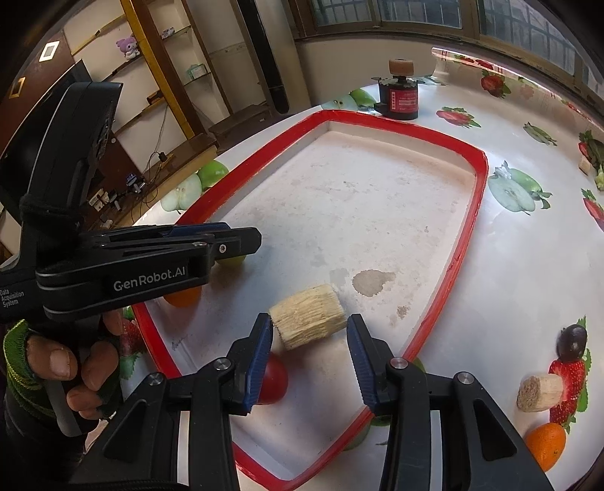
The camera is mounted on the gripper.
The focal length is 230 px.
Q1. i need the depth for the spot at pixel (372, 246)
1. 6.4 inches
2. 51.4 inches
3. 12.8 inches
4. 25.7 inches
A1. 1.

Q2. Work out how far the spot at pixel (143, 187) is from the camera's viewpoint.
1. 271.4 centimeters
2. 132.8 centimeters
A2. 2.

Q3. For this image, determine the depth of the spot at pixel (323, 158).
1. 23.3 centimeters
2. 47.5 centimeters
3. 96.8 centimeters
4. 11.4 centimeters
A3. 1.

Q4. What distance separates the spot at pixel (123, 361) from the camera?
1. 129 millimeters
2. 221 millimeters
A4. 1.

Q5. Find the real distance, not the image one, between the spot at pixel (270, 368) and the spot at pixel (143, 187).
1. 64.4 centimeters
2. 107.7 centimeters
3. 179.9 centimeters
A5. 3.

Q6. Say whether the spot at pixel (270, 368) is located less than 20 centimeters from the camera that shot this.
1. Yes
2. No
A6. 1.

